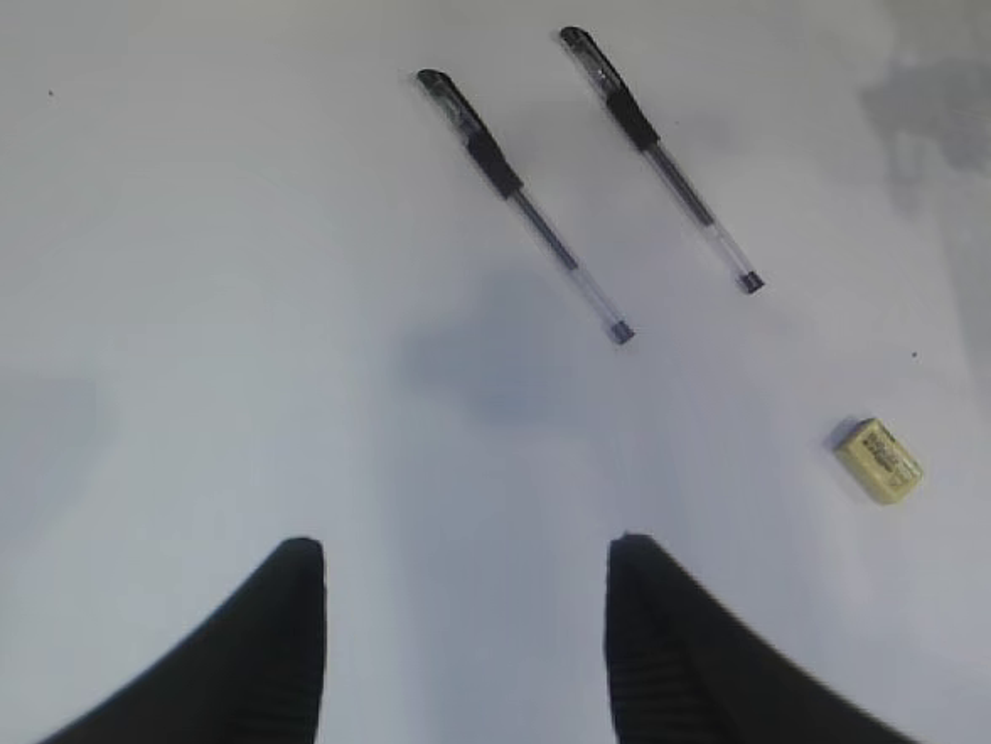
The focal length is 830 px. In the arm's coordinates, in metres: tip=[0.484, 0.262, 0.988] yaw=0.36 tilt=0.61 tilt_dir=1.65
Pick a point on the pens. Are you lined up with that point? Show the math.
Pens: pixel (528, 203)
Spot straight below the gripper: (357, 575)
Offset right in the image ≈ 0.072 m
Offset up in the image ≈ 0.162 m
Image right, in the arm's axes = (cos(yaw), sin(yaw)) = (cos(0.36), sin(0.36)) = (0.936, 0.352)
Image up, in the arm's axes = (-sin(yaw), cos(yaw)) = (-0.352, 0.936)
Move = offset right × image right + offset up × image up = 0.072 × (0.936, 0.352) + 0.162 × (-0.352, 0.936) = (0.010, 0.177) m
Goal = tip + move = (0.484, 0.262) + (0.010, 0.177) = (0.494, 0.439) m
Distance to move = √(0.010² + 0.177²) = 0.177 m
Lined up (within 0.02 m)? 0.177 ≥ 0.02, so no
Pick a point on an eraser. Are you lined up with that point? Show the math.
Eraser: pixel (882, 461)
Spot straight below the gripper: (357, 575)
Offset right in the image ≈ 0.227 m
Offset up in the image ≈ 0.049 m
Image right, in the arm's axes = (cos(yaw), sin(yaw)) = (cos(0.36), sin(0.36)) = (0.936, 0.352)
Image up, in the arm's axes = (-sin(yaw), cos(yaw)) = (-0.352, 0.936)
Move = offset right × image right + offset up × image up = 0.227 × (0.936, 0.352) + 0.049 × (-0.352, 0.936) = (0.195, 0.126) m
Goal = tip + move = (0.484, 0.262) + (0.195, 0.126) = (0.679, 0.388) m
Distance to move = √(0.195² + 0.126²) = 0.232 m
Lined up (within 0.02 m)? 0.232 ≥ 0.02, so no
